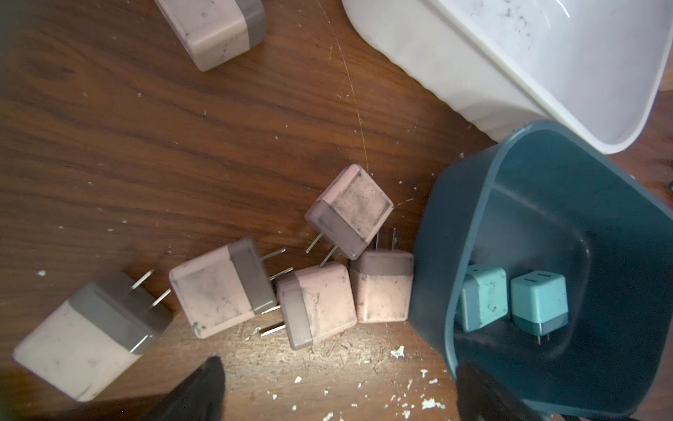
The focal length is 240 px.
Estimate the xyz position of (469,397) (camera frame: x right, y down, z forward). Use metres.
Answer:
(0.046, 0.057, 0.082)

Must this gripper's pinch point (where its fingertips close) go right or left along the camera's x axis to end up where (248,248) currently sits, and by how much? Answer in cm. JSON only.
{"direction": "left", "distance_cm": 4.9}

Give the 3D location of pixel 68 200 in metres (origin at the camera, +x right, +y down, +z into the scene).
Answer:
(-0.142, -0.011, 0.125)

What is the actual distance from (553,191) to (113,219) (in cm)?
31.6

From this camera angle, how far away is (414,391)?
20.4 cm

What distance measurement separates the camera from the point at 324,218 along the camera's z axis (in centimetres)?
14.1

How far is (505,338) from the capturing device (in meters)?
0.228

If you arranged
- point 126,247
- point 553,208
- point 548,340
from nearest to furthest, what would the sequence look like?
point 126,247 → point 553,208 → point 548,340

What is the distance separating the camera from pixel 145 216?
5.35 inches

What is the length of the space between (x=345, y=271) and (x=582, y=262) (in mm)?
279

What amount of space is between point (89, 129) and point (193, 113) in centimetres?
5.1

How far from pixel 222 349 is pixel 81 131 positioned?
5.49 inches

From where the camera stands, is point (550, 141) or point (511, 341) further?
point (511, 341)

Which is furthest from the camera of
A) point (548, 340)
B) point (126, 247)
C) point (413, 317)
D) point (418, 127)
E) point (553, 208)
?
point (548, 340)

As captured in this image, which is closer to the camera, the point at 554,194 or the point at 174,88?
the point at 174,88

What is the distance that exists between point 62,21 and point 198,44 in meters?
0.071

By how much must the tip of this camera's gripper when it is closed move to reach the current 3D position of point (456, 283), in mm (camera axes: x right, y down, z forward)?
(65, -20, 33)

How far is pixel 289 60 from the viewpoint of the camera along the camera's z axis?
15.4cm

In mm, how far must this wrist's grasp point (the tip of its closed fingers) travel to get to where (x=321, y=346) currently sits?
87

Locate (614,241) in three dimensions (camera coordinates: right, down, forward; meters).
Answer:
(0.272, 0.016, 0.231)

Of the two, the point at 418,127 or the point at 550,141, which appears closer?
the point at 550,141

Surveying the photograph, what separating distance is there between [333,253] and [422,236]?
6.7cm

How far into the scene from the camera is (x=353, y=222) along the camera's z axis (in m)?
0.147

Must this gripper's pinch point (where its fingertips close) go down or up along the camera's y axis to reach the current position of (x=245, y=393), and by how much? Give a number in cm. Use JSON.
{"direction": "down", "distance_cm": 5.8}

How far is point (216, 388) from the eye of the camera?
0.284ft

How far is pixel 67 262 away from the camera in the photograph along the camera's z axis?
0.126 meters

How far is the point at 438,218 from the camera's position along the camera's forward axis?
0.161 m
